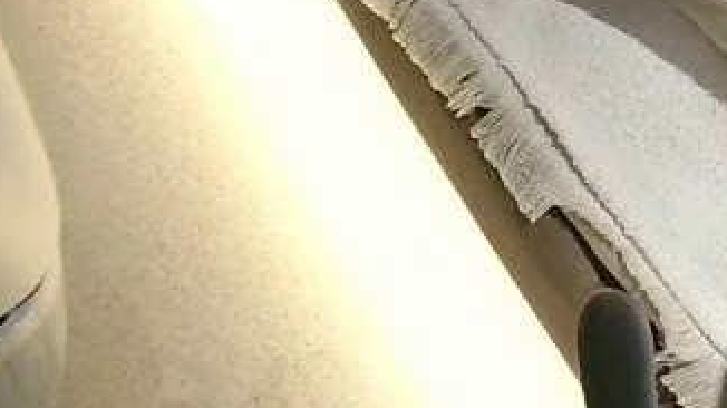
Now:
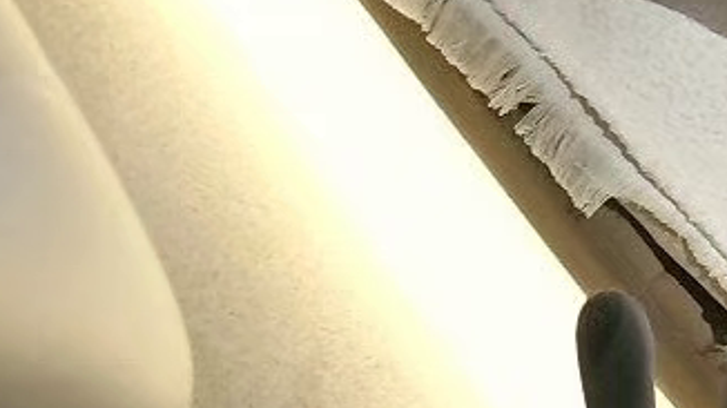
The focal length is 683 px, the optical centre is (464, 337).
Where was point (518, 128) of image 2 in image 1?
[473, 131]
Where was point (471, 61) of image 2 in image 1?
[433, 62]
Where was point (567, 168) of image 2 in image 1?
[516, 173]
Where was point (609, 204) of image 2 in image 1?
[552, 211]
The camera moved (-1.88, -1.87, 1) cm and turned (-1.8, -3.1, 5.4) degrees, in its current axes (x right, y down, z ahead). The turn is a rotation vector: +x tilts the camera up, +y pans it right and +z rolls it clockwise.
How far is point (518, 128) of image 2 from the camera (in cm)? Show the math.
In image 1: (473, 131)
Lens distortion: small
Corrected for the turn = (473, 131) rotated by (1.8, 3.1, -5.4) degrees = (490, 105)
Disparity in x = 490 - 518 = -28 px
Pixels from centre = 490 - 464 = 26 px
Depth = (focal length * move right - pixels from centre * move ahead) / disparity = (683 * (-1.88) - 26 * 1) / (-28) = (-1284.04 - 26) / (-28) = -1310.04 / (-28) = 46.8 cm
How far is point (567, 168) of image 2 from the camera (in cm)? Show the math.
In image 1: (516, 173)
Lens distortion: small
Corrected for the turn = (516, 173) rotated by (1.8, 3.1, -5.4) degrees = (537, 143)
Disparity in x = 537 - 567 = -30 px
Pixels from centre = 537 - 464 = 73 px
Depth = (focal length * move right - pixels from centre * move ahead) / disparity = (683 * (-1.88) - 73 * 1) / (-30) = (-1284.04 - 73) / (-30) = -1357.04 / (-30) = 45.2 cm
